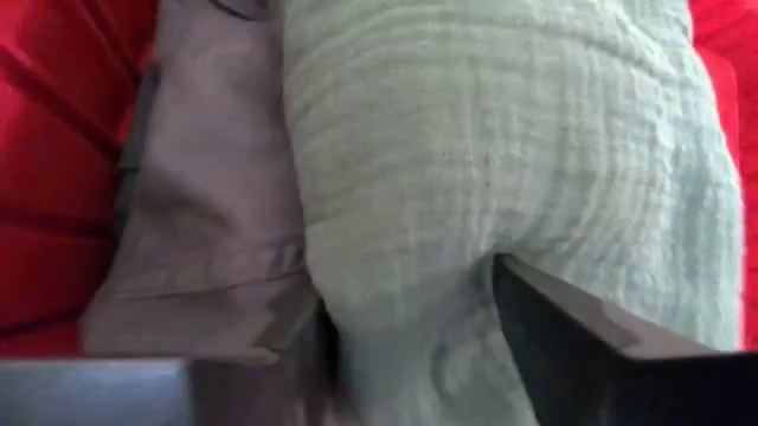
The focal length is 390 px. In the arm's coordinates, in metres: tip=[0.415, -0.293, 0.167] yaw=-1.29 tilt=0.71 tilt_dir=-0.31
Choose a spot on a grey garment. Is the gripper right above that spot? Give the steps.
Grey garment: pixel (206, 295)
Going straight down, the gripper lands at: (416, 279)
Error right in the image ≈ -0.053 m
Error up in the image ≈ -0.004 m
Image right, in the arm's axes = (cos(yaw), sin(yaw)) = (cos(-1.29), sin(-1.29)) = (0.277, -0.961)
Image up, in the arm's axes = (-sin(yaw), cos(yaw)) = (0.961, 0.277)
Move = error right × image right + error up × image up = -0.053 × (0.277, -0.961) + (-0.004) × (0.961, 0.277) = (-0.019, 0.050) m
Target = tip + move = (0.415, -0.293) + (-0.019, 0.050) = (0.396, -0.243) m
Distance to move = √((-0.019)² + 0.050²) = 0.053 m
Lined up (within 0.02 m)? 0.053 ≥ 0.02, so no
